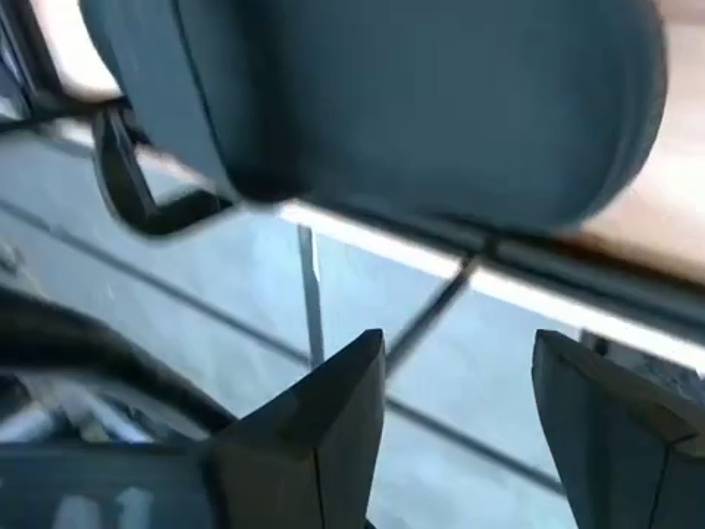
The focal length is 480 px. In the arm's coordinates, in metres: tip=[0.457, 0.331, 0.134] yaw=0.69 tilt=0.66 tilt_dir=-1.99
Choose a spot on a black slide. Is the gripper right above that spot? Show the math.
Black slide: pixel (414, 102)
Going straight down, the gripper lands at: (615, 168)
Offset right in the image ≈ -0.042 m
Offset up in the image ≈ 0.040 m
Image right, in the arm's axes = (cos(yaw), sin(yaw)) = (cos(0.69), sin(0.69)) = (0.771, 0.637)
Image up, in the arm's axes = (-sin(yaw), cos(yaw)) = (-0.637, 0.771)
Move = offset right · image right + offset up · image up = -0.042 · (0.771, 0.637) + 0.040 · (-0.637, 0.771) = (-0.058, 0.004) m
Goal = tip + move = (0.457, 0.331) + (-0.058, 0.004) = (0.399, 0.335) m
Distance to move = √((-0.058)² + 0.004²) = 0.058 m
Lined up (within 0.02 m)? 0.058 ≥ 0.02, so no
